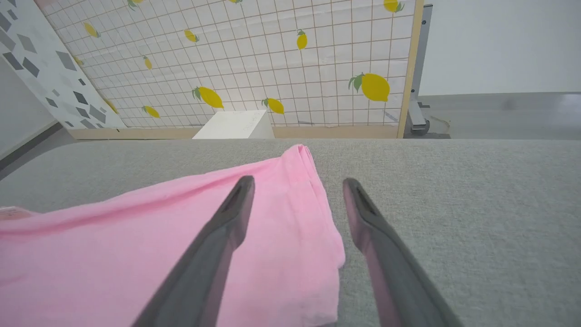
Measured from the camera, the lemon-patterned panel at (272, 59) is 69.1cm away.
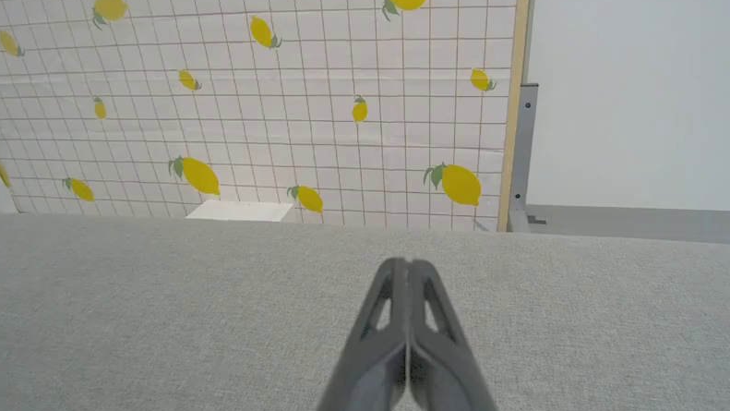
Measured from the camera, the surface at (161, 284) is 38.0cm away.
